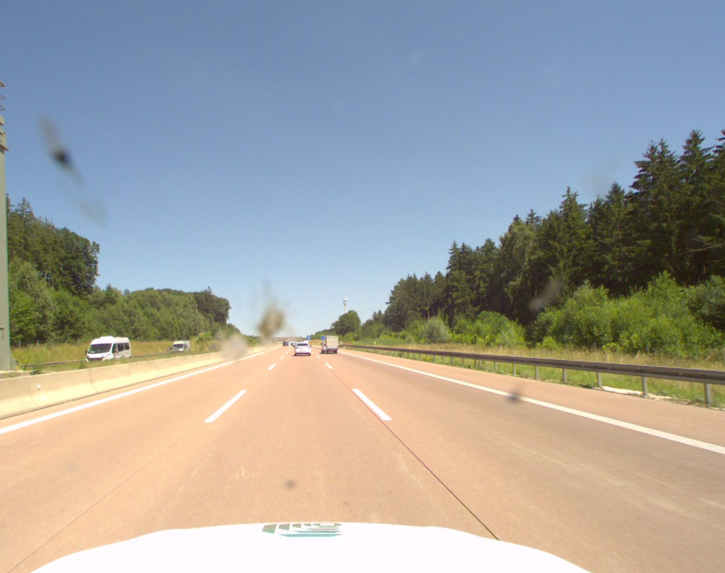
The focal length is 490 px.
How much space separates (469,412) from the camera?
10228mm

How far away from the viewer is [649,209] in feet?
218

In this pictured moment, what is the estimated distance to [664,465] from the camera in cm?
602

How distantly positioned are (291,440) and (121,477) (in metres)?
2.72

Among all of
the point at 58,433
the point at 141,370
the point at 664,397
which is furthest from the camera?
the point at 141,370

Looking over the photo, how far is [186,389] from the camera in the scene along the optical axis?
50.2ft

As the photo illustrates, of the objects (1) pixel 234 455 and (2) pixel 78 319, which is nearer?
(1) pixel 234 455

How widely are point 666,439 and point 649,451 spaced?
106 cm

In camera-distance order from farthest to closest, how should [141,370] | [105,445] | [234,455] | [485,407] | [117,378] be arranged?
[141,370]
[117,378]
[485,407]
[105,445]
[234,455]

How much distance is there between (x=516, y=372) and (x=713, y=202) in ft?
179

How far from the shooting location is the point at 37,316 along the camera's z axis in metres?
57.9

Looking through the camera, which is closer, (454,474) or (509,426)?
(454,474)

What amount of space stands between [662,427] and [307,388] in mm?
9445

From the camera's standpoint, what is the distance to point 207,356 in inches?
1292

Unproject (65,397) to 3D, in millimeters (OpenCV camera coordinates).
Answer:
(-8116, 2946, 12079)

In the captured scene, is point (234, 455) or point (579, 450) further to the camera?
point (579, 450)

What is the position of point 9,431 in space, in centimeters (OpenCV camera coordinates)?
(-635, 255, 778)

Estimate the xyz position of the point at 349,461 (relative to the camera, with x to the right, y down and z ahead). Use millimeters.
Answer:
(-204, 2163, 5951)

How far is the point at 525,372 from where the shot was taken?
2111 centimetres

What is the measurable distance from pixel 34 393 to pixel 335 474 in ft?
31.1

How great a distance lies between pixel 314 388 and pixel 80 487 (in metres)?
10.9

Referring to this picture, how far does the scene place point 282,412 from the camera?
1012 centimetres

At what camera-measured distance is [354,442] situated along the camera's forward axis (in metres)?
7.09
